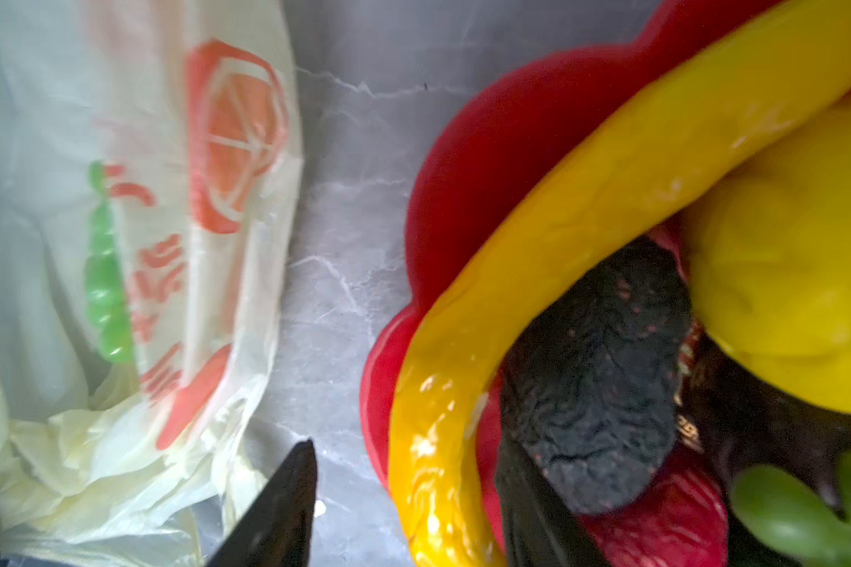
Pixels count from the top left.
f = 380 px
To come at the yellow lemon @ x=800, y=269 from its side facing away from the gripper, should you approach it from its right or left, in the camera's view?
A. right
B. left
A.
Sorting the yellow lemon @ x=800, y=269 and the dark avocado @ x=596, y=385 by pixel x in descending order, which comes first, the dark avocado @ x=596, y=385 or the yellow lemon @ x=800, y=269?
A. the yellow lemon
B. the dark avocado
A.
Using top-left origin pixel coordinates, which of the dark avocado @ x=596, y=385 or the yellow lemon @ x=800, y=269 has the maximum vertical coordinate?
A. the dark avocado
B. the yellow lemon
A.
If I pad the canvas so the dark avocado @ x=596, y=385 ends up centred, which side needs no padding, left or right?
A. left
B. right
A.
